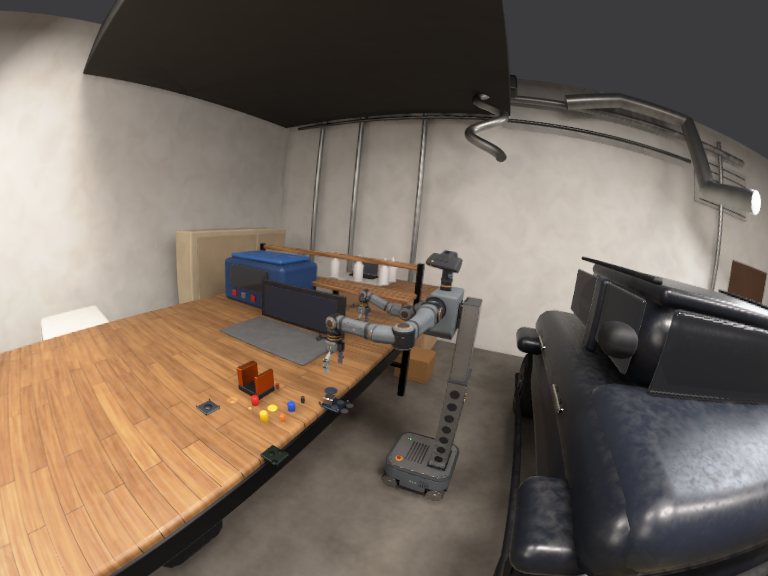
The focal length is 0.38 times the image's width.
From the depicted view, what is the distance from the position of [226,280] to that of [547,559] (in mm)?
3245

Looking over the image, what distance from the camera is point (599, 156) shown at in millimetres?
3083

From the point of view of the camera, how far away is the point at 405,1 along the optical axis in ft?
4.747

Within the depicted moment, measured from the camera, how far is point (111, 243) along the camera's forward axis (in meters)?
2.473

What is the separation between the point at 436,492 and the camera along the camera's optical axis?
1570 mm

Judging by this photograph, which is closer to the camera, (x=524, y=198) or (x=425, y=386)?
(x=425, y=386)

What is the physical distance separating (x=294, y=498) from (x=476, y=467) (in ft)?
4.536

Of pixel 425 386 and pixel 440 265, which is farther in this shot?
pixel 425 386

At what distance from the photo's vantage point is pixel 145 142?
2.561 m

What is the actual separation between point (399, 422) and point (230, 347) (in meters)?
1.615

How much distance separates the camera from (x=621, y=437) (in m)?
0.689

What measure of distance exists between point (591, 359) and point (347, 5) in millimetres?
3076

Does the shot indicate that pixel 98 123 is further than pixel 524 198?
No

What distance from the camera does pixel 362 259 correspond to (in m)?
2.897

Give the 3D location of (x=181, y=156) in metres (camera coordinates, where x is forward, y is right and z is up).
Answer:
(3.151, -2.883, 1.872)

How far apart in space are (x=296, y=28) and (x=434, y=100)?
2.167 m

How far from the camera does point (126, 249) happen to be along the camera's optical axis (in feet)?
8.845

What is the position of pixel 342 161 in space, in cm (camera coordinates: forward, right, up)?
(470.7, -72.2, 220.0)

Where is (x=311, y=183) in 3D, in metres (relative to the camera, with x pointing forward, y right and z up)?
(5.028, -1.337, 1.928)

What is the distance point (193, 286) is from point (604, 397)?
3989mm

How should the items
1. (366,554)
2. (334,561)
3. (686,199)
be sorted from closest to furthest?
(334,561), (366,554), (686,199)

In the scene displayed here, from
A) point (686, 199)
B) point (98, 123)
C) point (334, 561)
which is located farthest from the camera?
point (686, 199)

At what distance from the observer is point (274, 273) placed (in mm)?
2448
